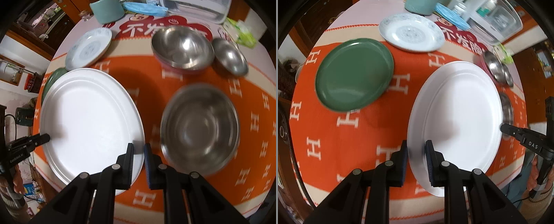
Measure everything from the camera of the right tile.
Which object has the greater depth, the spot at pixel [415, 119] or the patterned white plate near [411, 32]? Format: JSON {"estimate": "patterned white plate near [411, 32]"}
Please tell me whether the large white plate near [460, 119] or the green plate near [353, 72] is farther from the camera. Format: JSON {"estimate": "green plate"}
The large white plate near [460, 119] to the patterned white plate near [411, 32], how far, in meters? Format: JSON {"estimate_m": 0.26}
How much distance separates the camera from the spot at pixel [422, 134], in meters? Format: JSON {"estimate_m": 0.11}
From this vantage point, how far off is the spot at pixel [500, 102], in meters? Format: JSON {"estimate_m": 0.17}
How far from the camera would you say the spot at pixel [383, 28] is, in meters? Format: JSON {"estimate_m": 0.19}
